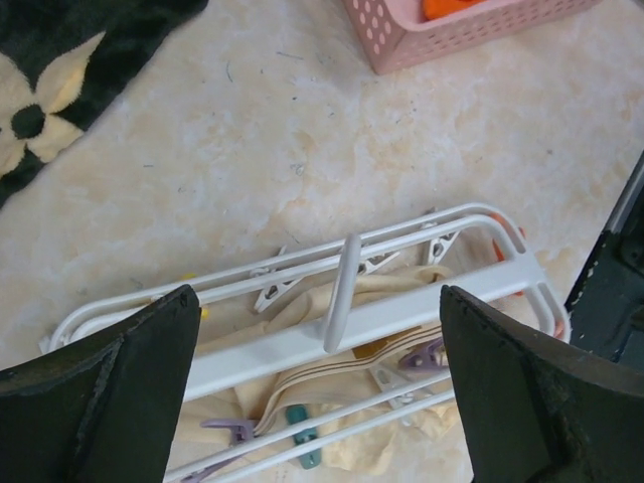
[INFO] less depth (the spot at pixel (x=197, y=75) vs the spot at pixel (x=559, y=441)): the spot at pixel (x=559, y=441)
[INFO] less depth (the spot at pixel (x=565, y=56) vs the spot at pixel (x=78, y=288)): the spot at pixel (x=78, y=288)
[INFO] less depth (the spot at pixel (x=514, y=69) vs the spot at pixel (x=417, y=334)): the spot at pixel (x=417, y=334)
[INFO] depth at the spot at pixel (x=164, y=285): 12.5 in
